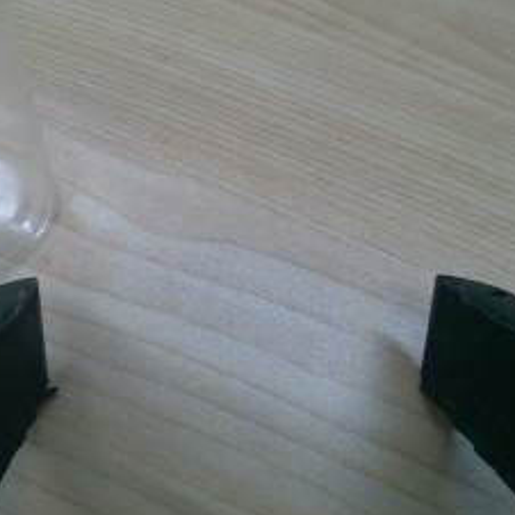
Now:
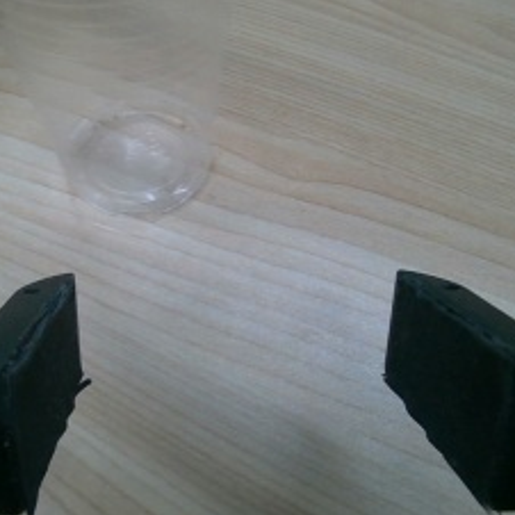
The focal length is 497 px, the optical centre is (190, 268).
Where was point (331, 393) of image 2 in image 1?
out of view
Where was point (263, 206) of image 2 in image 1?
[115, 275]
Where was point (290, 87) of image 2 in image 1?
[181, 103]
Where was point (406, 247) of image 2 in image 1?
[309, 341]
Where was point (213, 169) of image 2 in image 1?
[56, 219]
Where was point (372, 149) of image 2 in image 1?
[279, 192]
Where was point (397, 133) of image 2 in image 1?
[316, 169]
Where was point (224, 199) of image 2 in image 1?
[63, 264]
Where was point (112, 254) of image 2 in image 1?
out of view
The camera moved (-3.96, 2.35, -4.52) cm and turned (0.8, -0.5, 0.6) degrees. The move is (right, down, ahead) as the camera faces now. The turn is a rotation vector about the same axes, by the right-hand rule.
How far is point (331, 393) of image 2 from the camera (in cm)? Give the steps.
In image 1: out of view, so can't triangulate
Depth by eye ≈ 13.0 cm
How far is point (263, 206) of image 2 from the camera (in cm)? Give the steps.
In image 1: (115, 275)
Lens distortion: small
With the camera's turn undone = (115, 275) rotated by (-0.8, 0.5, -0.6) degrees = (120, 283)
Disparity in x = 120 − 263 = -143 px
Pixels from centre = 120 − 190 = -70 px
Depth = (focal length × move right − pixels from centre × move ahead) / disparity = (497 × (-3.96) − (-70) × (-4.52)) / (-143) = (-1968.12 − 316.4) / (-143) = -2284.52 / (-143) = 16.0 cm
